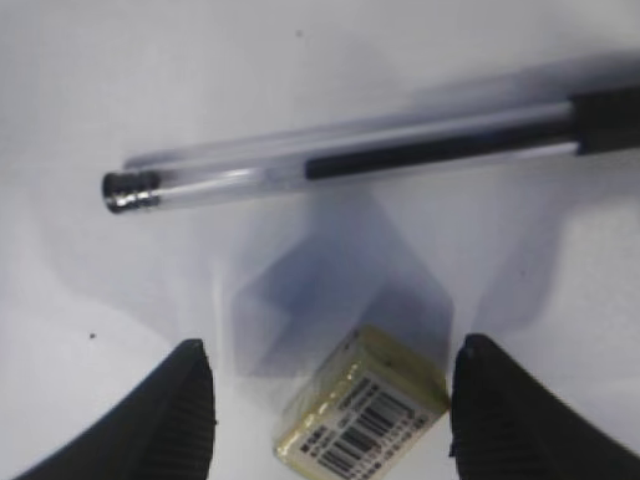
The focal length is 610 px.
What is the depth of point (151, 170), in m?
0.114
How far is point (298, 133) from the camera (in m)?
0.110
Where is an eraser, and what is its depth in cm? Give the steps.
Location: (360, 413)
Endpoints: (298, 474), (419, 350)
Span in the image = sqrt((419 - 298)^2 + (474 - 350)^2) = 173 px
True span ≈ 3.5 cm
Distance from the camera = focal length * true span / span in the image = 610 * 3.5 / 173 = 12.3 cm
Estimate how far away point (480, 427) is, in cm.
10.0
